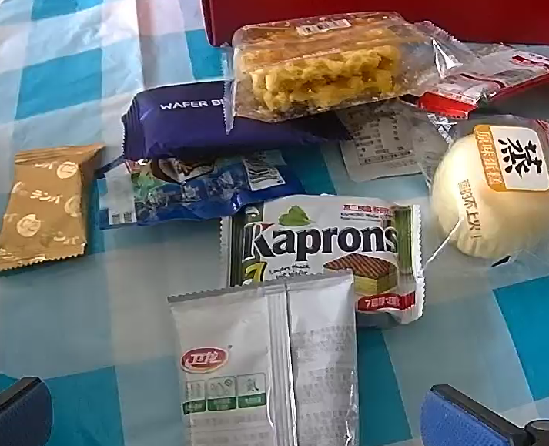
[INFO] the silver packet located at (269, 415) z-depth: 0.192 m
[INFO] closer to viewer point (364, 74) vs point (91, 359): Point (91, 359)
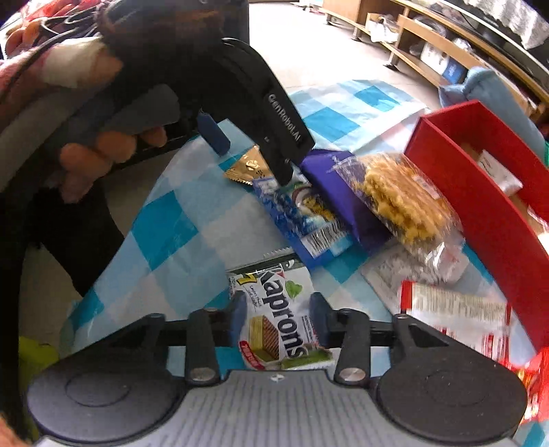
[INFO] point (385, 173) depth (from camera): 0.179 m
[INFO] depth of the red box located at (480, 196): 0.161 m
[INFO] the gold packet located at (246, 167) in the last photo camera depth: 0.228 m
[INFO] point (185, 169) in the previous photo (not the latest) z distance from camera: 0.255 m
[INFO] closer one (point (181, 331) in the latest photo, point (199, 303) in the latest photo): Point (181, 331) in the latest photo
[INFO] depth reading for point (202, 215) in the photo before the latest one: 0.244 m
